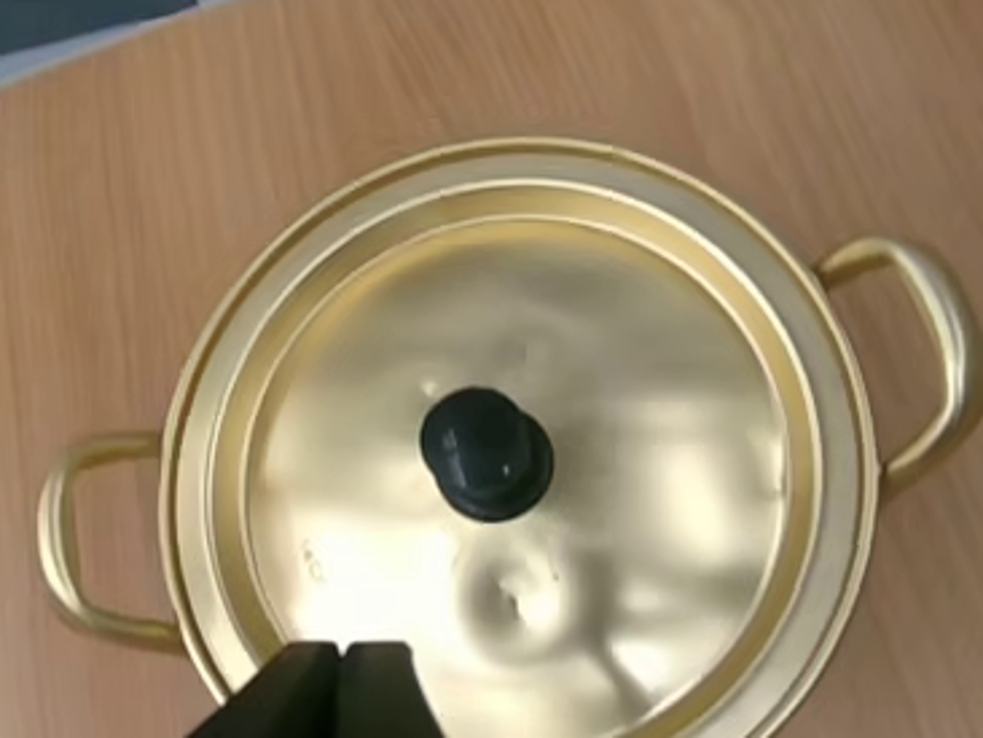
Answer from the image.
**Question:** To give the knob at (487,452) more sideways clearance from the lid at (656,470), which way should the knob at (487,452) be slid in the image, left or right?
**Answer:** left

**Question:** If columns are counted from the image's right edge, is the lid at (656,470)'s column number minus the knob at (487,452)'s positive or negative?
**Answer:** negative

